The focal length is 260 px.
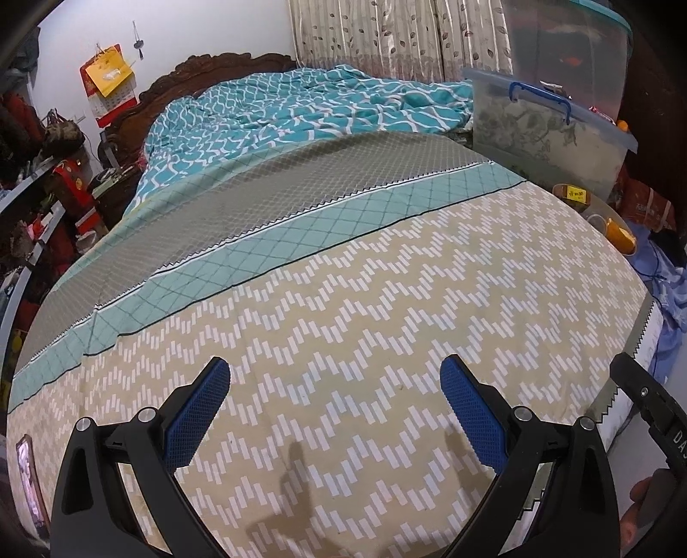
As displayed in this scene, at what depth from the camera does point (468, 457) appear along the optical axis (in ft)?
0.421

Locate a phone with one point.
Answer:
(30, 485)

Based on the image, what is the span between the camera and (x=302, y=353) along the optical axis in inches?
7.70

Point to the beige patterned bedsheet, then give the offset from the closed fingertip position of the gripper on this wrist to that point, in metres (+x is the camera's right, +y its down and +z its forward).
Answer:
(365, 322), offset (0.023, -0.008, 0.077)

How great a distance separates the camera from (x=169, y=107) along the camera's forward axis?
1273 mm

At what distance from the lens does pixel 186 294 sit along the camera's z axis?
25.4 cm

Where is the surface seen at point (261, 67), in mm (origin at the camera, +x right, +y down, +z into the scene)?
(-636, -1869, 1573)

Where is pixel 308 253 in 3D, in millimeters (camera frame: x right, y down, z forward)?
(-30, -36, 271)

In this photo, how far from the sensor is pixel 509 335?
0.179 meters

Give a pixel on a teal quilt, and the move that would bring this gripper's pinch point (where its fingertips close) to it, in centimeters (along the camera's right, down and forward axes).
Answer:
(300, 107), offset (-14.3, -75.9, 73.9)

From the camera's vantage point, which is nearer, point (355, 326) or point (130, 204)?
point (355, 326)

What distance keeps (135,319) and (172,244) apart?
138 mm

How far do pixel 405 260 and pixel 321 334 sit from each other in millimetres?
109

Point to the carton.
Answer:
(573, 195)

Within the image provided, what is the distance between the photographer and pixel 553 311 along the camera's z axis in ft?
0.601

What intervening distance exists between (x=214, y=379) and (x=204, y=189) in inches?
19.19

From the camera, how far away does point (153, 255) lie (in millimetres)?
326

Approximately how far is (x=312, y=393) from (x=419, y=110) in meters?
0.795

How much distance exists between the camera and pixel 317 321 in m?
0.213

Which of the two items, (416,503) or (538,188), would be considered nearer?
(416,503)
